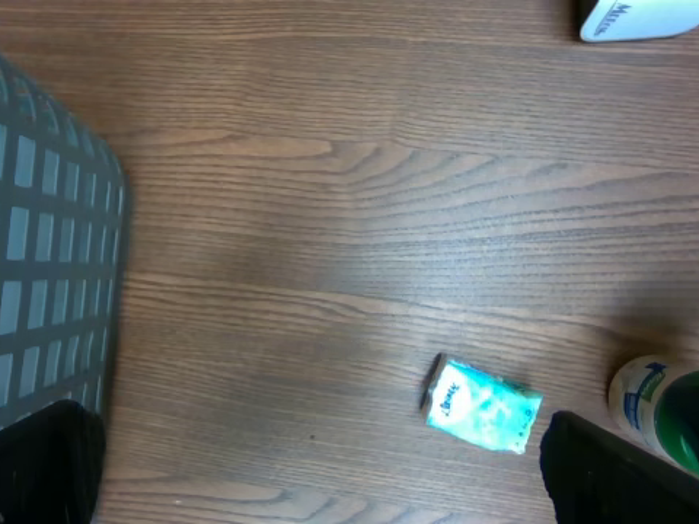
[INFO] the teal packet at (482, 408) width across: 4.9cm.
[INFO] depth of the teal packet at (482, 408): 34.3cm.
